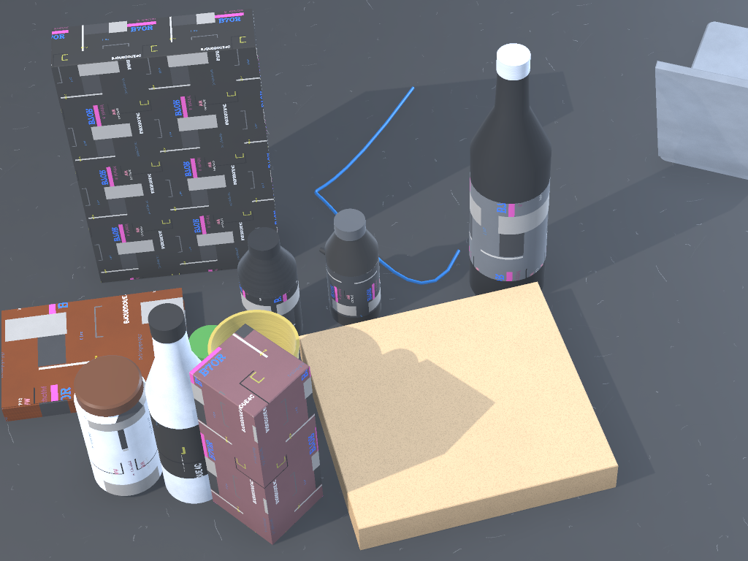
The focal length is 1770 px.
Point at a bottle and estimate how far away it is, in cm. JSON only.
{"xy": [269, 277], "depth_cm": 166.8}
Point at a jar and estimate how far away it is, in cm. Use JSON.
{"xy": [117, 425], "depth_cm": 154.7}
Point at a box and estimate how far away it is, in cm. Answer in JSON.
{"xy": [166, 140], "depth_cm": 166.8}
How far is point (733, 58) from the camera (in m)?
1.977
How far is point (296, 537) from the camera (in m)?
1.597
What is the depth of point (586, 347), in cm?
172.9
